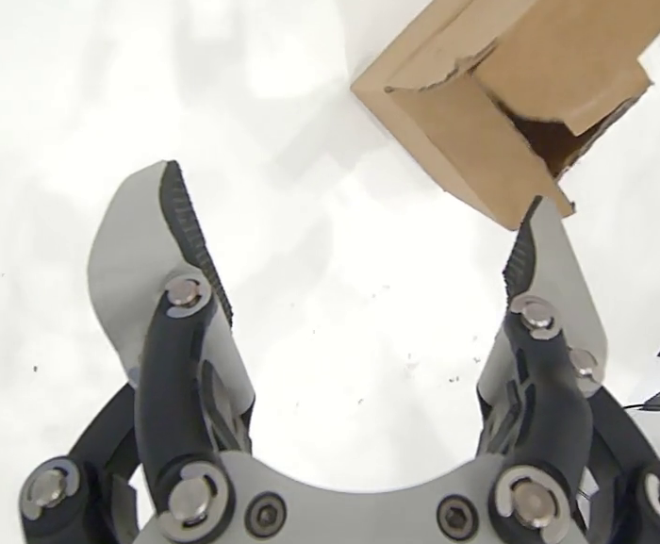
Please tell me the depth of the carton at (583,13) as seen from the camera. Use cm.
approx. 11 centimetres
For this image, determine the depth of point (14,173). Use cm.
approx. 22 centimetres
From the camera's point of view, is point (192,314) or point (17,68) farther away?
point (17,68)
